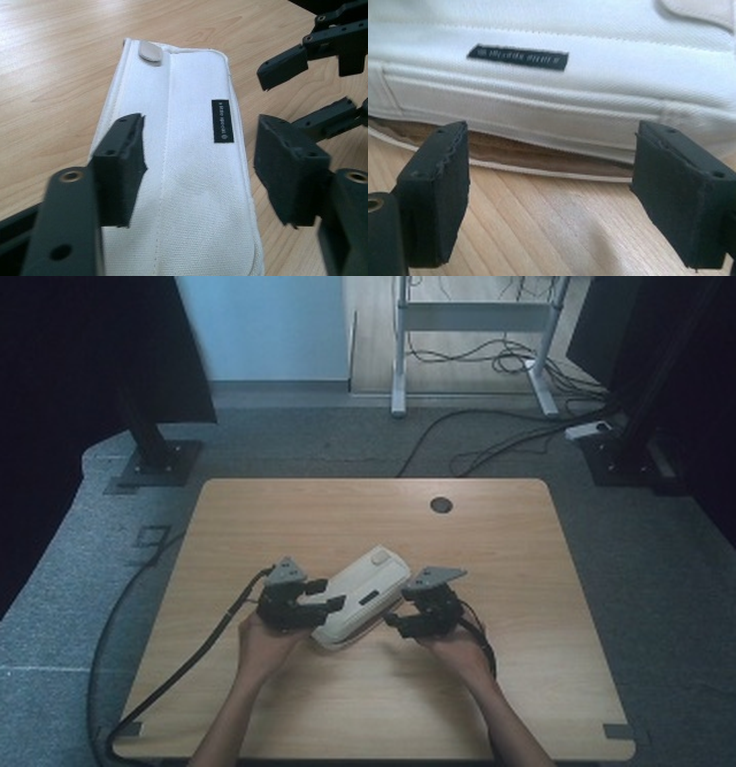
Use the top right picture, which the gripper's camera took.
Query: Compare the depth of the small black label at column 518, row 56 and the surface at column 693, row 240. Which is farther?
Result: The small black label at column 518, row 56
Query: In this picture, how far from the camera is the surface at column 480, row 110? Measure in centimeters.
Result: 13.2 centimeters
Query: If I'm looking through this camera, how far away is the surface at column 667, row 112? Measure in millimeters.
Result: 122 millimeters
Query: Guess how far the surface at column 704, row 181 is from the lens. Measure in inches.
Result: 2.9 inches
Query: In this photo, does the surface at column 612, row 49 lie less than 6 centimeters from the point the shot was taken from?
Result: No
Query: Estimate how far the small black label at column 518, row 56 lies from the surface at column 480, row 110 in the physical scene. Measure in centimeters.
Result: 2.8 centimeters
